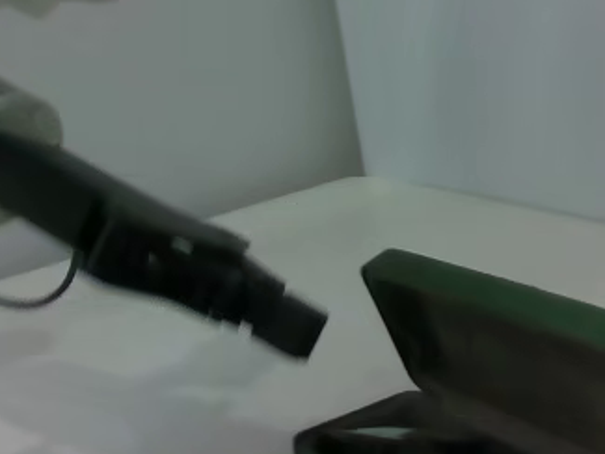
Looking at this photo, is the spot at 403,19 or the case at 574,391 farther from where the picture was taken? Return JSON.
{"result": "spot at 403,19"}
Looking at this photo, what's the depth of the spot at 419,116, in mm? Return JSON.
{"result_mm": 890}
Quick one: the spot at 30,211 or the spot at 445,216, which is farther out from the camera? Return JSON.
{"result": "spot at 445,216"}
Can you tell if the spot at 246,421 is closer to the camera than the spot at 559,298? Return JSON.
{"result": false}
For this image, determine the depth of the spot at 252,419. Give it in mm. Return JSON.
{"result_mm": 540}
